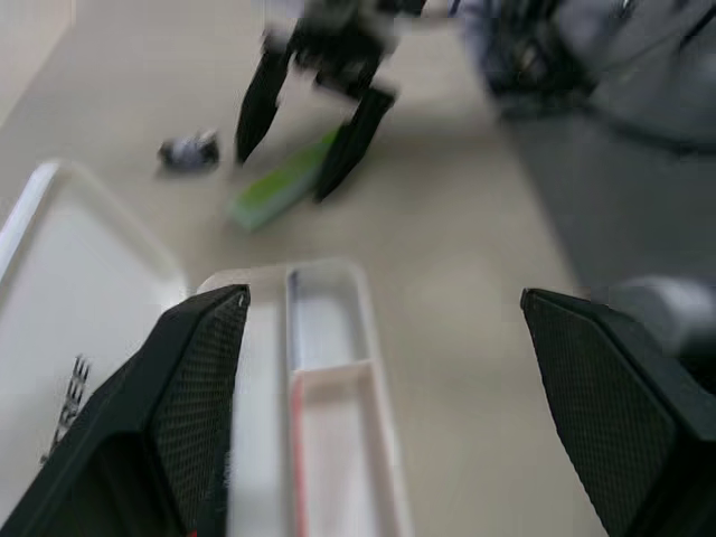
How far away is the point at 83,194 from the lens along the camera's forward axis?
0.568ft

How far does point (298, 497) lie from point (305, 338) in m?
0.07

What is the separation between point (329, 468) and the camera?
18.4 centimetres

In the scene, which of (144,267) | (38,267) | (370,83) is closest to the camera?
(38,267)

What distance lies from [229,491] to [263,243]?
131 mm

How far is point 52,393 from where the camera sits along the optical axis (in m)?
0.14

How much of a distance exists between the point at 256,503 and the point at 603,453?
0.492 feet

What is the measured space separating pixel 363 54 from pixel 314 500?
0.779ft

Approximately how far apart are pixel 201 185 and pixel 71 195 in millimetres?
129

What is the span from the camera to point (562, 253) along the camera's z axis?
0.26 meters

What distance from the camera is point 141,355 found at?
0.07 metres

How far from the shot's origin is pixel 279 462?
0.19 meters

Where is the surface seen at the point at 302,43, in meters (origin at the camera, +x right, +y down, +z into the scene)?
(-0.032, -0.135, 0.259)

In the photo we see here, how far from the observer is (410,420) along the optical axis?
198 millimetres

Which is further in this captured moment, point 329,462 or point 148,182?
point 148,182

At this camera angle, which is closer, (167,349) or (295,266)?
(167,349)

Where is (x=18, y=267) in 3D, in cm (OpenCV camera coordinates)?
(-10.9, -0.1, 14.1)

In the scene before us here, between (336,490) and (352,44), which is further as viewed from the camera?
(352,44)

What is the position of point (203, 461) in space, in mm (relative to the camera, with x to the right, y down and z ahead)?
(-25, 31, 72)

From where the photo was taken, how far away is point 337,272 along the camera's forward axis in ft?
0.80

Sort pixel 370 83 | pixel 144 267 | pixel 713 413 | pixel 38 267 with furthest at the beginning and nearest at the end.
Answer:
1. pixel 370 83
2. pixel 144 267
3. pixel 38 267
4. pixel 713 413

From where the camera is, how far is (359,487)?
0.18m

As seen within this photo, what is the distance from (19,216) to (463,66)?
0.34 m
